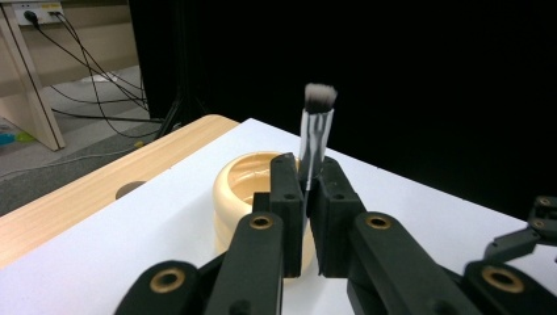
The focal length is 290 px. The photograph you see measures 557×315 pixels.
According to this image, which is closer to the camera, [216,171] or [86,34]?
[216,171]

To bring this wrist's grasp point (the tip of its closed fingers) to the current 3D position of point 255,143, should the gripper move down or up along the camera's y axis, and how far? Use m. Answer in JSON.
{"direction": "up", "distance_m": 0.031}

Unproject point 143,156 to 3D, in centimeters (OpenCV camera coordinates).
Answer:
(-21.5, -0.2, 45.4)

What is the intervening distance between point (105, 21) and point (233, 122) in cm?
128.8

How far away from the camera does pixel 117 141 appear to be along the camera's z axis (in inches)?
62.33

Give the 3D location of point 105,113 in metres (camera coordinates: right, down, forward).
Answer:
(-1.100, -0.282, 1.804)

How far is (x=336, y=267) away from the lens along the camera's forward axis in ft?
0.278

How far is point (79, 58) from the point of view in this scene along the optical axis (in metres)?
1.376

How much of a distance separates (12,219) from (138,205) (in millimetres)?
144

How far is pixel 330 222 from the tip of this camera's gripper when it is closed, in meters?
0.035

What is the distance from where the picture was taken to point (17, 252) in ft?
0.975

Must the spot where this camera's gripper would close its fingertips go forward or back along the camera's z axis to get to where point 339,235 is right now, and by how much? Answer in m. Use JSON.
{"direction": "back", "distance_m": 0.032}

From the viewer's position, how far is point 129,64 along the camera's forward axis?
5.201 feet

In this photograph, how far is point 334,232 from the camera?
8.1 cm

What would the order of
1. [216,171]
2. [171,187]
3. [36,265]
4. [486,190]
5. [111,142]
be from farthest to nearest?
[111,142]
[486,190]
[216,171]
[171,187]
[36,265]

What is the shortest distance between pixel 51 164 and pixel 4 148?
29.6 centimetres

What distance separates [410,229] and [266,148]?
240mm

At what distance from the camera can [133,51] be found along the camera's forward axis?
157.2 cm

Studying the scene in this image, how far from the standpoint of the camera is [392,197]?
400 millimetres

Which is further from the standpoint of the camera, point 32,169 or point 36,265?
point 32,169

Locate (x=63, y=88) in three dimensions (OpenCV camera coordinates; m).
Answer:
(-1.548, -0.500, 2.036)

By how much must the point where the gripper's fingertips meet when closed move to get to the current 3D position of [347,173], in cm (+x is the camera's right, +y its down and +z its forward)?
(9.4, 1.7, 31.8)

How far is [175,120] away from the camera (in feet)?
4.677

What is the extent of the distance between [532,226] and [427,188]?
0.730 feet

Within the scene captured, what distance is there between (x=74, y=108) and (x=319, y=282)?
2.109 meters

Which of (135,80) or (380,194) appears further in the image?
(135,80)

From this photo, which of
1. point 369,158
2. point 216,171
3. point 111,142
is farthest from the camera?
point 111,142
